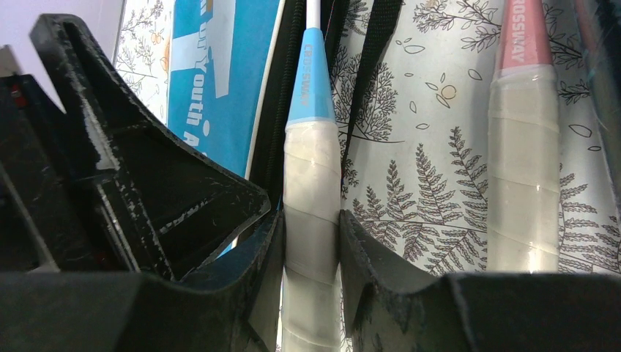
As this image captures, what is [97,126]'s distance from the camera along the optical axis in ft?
0.331

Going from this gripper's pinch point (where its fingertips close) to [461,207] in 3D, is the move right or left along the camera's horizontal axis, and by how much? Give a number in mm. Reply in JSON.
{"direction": "right", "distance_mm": 77}

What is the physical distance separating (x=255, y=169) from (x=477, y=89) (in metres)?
0.134

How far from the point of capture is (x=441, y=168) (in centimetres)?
16.7

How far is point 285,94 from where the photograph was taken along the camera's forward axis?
0.192 metres

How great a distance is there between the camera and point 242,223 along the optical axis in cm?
16.4

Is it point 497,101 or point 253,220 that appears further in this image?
point 253,220

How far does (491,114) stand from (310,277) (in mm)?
105

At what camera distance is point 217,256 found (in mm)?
147

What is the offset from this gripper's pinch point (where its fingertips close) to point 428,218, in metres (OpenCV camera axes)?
(0.063, 0.002, 0.021)

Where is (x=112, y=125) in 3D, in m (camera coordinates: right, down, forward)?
(-0.075, -0.020, 0.118)

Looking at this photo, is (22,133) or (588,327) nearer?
(588,327)

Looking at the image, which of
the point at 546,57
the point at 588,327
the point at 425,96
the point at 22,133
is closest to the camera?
the point at 588,327

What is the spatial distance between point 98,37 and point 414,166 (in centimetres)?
45.9

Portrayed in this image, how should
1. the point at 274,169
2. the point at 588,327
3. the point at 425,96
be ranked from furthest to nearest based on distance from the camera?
the point at 274,169, the point at 425,96, the point at 588,327

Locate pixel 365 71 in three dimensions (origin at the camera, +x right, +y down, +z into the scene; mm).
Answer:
(31, -65, 191)

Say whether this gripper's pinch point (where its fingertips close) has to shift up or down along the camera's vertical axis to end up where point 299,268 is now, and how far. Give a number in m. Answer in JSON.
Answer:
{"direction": "down", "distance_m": 0.019}

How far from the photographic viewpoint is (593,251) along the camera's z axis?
0.436ft

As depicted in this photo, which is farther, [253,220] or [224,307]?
[253,220]

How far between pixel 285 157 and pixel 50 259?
0.090 metres

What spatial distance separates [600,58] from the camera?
4.96 inches

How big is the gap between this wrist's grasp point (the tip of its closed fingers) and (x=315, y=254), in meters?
0.022

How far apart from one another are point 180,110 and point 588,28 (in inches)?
10.14

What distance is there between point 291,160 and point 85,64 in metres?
0.081

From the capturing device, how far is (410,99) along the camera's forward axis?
6.93 inches

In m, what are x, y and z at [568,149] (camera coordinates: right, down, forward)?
(0.112, -0.013, 0.137)

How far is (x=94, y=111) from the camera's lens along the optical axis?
0.100m
